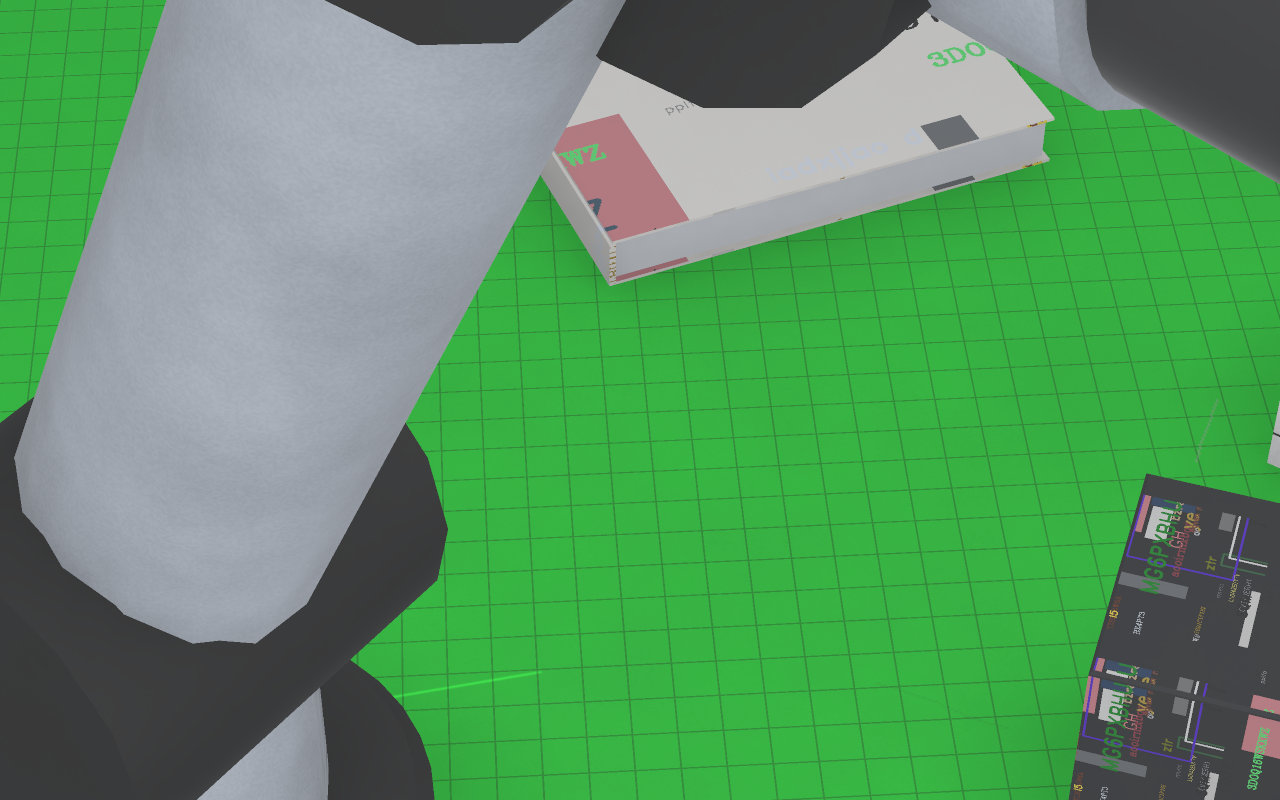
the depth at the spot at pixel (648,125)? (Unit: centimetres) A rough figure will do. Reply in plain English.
In camera coordinates, the spot at pixel (648,125) has a depth of 89 cm.

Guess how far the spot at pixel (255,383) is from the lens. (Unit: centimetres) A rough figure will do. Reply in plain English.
In camera coordinates, the spot at pixel (255,383) has a depth of 51 cm.

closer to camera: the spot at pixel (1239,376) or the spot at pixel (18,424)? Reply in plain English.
Of the spot at pixel (1239,376) and the spot at pixel (18,424), the one in front from the camera's view is the spot at pixel (18,424).

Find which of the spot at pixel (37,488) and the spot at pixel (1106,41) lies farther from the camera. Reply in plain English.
Comparing the spot at pixel (37,488) with the spot at pixel (1106,41), the object at greater depth is the spot at pixel (37,488).

